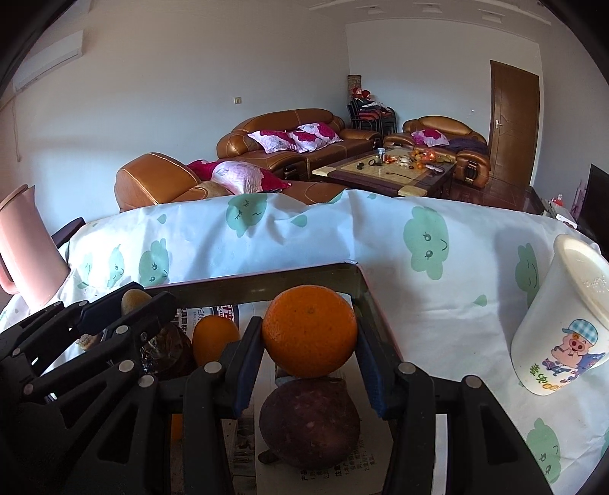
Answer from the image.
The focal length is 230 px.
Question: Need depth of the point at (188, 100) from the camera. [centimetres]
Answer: 176.3 centimetres.

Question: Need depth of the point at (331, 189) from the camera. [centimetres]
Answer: 136.3 centimetres.

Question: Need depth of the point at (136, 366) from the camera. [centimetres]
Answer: 6.3 centimetres.

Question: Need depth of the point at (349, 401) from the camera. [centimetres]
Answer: 9.6 centimetres.

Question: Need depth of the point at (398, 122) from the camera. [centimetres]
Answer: 334.8 centimetres.

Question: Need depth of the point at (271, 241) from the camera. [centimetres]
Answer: 19.7 centimetres.

